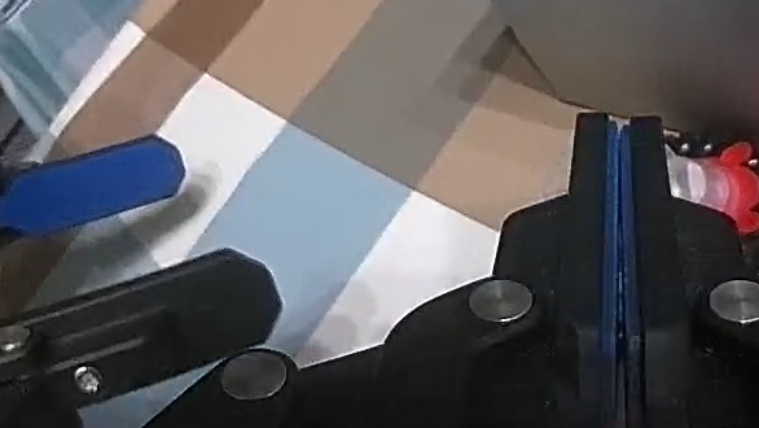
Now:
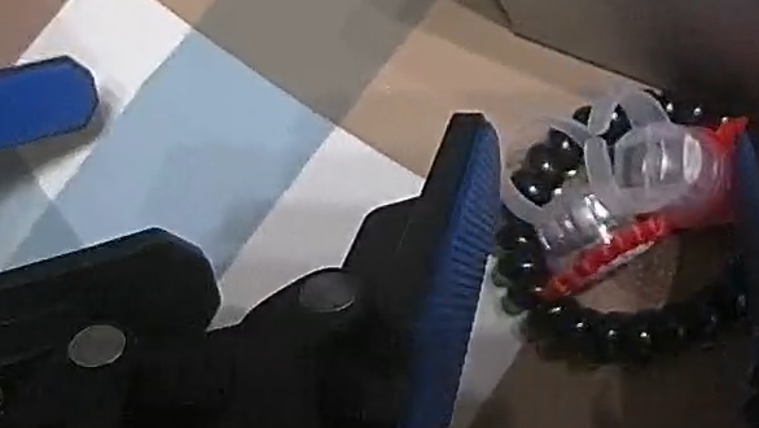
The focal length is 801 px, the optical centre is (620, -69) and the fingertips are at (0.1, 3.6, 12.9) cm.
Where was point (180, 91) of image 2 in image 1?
[278, 175]
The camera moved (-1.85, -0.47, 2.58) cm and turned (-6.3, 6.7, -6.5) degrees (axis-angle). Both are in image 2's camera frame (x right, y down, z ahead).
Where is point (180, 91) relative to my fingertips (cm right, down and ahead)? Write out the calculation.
In image 1: (278, 175)
Lens distortion: too large to triangulate
Depth by eye ≈ 17.7 cm
Right of the camera ≈ -11.1 cm
Down from the camera ≈ 4.0 cm
Offset = (right, down, depth) − fingertips = (-11.1, 4.0, 17.7) − (0.1, 3.6, 12.9) = (-11.2, 0.4, 4.8) cm
Between the fingers? no
